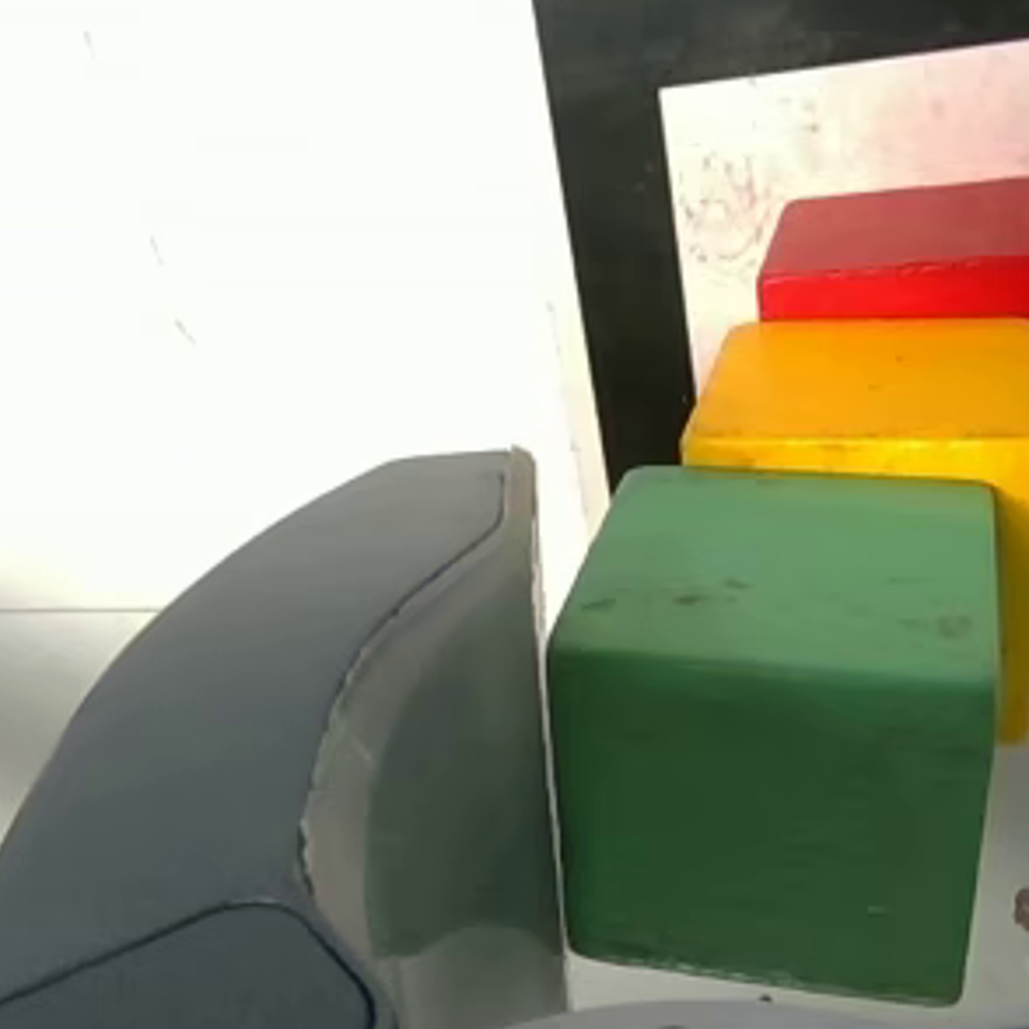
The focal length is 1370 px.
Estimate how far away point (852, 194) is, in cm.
21.4
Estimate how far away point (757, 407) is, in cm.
16.2
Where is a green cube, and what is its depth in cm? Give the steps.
Pixel: (754, 687)
Edge pixels: (552, 708), (991, 746)
Size in the image = √((991 - 552)² + (746 - 708)²) = 441 px
Physical size ≈ 3.8 cm
Distance = focal length × physical size / size in the image = 1370 × 3.8 / 441 = 11.8 cm
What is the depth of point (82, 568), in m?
0.294
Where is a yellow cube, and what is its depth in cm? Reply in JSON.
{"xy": [932, 397], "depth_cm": 15.8}
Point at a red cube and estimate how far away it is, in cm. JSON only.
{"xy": [964, 250], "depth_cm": 18.0}
